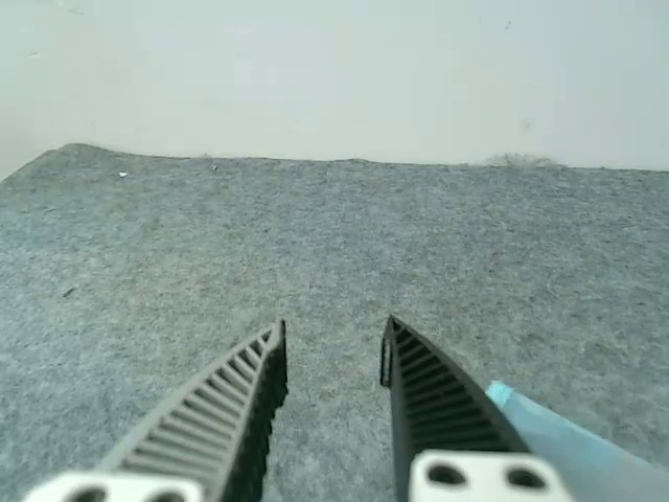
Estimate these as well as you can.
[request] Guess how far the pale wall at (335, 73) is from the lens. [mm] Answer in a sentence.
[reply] The depth is 443 mm.
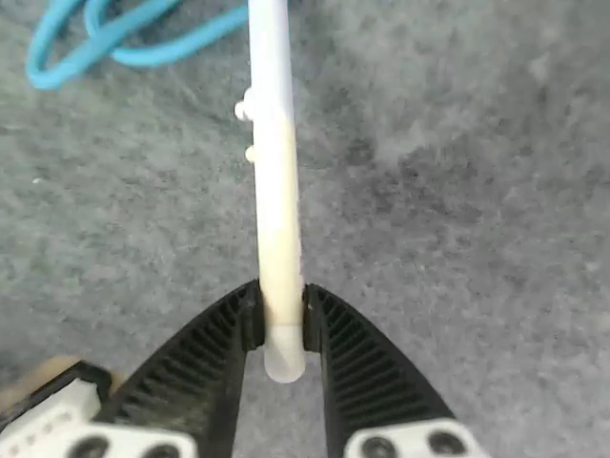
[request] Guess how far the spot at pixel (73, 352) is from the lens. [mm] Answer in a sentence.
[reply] The depth is 193 mm.
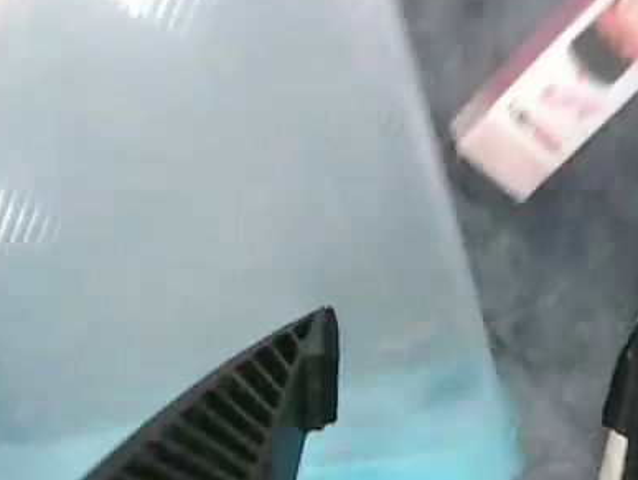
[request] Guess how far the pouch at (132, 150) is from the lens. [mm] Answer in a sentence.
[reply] The depth is 143 mm.
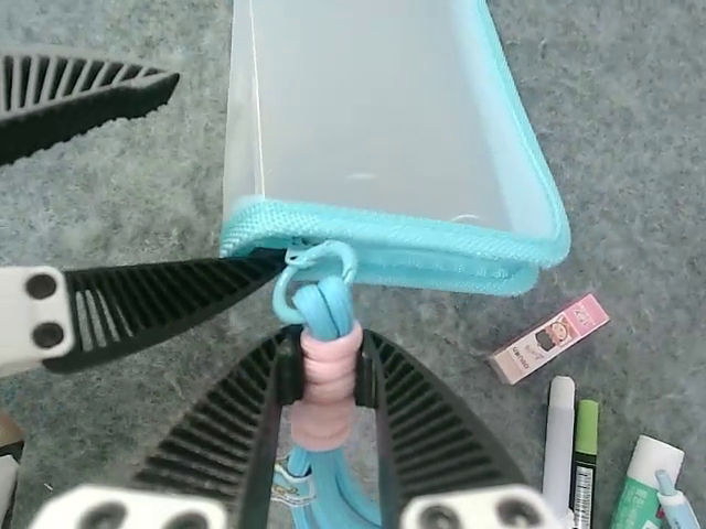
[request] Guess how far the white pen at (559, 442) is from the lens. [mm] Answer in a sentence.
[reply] The depth is 241 mm.
